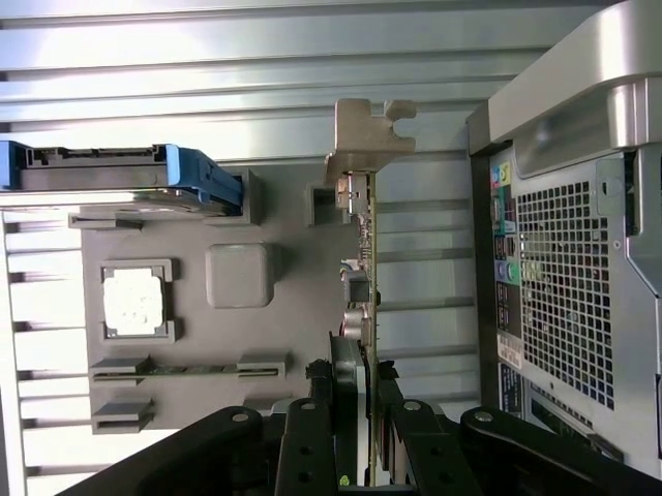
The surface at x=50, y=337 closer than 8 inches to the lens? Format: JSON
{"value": false}
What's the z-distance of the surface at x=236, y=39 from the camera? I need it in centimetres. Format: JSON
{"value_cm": 32.2}
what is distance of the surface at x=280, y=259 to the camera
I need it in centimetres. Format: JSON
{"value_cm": 32.2}
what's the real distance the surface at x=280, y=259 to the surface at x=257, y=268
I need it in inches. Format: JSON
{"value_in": 5.5}
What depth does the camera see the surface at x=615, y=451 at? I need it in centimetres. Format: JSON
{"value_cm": 19.0}
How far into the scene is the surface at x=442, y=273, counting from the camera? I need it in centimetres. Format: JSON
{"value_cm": 33.0}
